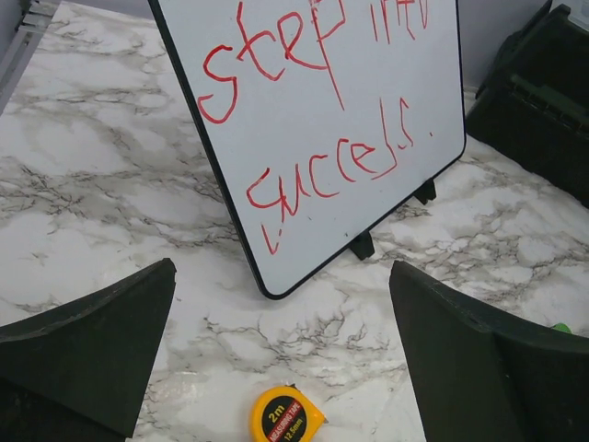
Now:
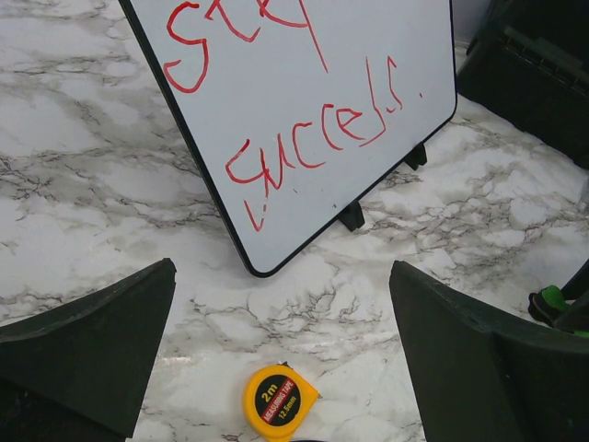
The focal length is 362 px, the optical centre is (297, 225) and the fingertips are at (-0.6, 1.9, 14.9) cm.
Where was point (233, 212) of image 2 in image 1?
[250, 234]
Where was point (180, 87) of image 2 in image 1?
[211, 117]
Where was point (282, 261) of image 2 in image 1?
[293, 285]
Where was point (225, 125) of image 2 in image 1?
[248, 153]
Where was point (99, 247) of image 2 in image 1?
[122, 262]
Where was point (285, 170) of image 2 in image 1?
[301, 198]
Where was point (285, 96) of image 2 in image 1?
[304, 129]
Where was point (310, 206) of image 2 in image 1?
[323, 233]
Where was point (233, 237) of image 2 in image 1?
[248, 257]
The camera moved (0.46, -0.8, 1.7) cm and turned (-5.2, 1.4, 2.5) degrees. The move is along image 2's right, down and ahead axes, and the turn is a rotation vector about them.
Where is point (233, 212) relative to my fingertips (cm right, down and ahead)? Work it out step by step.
Match in image 1: (250, 234)
Lens distortion: small
With the camera's turn undone = (250, 234) rotated by (5.2, -1.4, -2.5) degrees = (241, 203)
Parallax in y = 203 - 212 = -9 px, too small to triangulate
Depth by eye ≈ 30.7 cm
Right of the camera = (x - centre x) * depth / focal length = (233 - 297) * 30.7 / 362 = -5.4 cm
Down from the camera = (y - centre y) * depth / focal length = (212 - 225) * 30.7 / 362 = -1.1 cm
From the fingertips = (right, down, depth) - fingertips = (-5.4, -1.1, 30.7) - (-0.6, 1.9, 14.9) = (-4.8, -3.0, 15.8) cm
Between the fingers? no
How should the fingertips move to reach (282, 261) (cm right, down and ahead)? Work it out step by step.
Match in image 1: (293, 285)
Lens distortion: small
With the camera's turn undone = (293, 285) rotated by (5.2, -1.4, -2.5) degrees = (286, 252)
Parallax in y = 252 - 261 = -9 px, too small to triangulate
Depth by eye ≈ 35.9 cm
Right of the camera = (x - centre x) * depth / focal length = (282 - 297) * 35.9 / 362 = -1.5 cm
Down from the camera = (y - centre y) * depth / focal length = (261 - 225) * 35.9 / 362 = 3.6 cm
From the fingertips = (right, down, depth) - fingertips = (-1.5, 3.6, 35.9) - (-0.6, 1.9, 14.9) = (-0.9, 1.7, 21.0) cm
Between the fingers? no
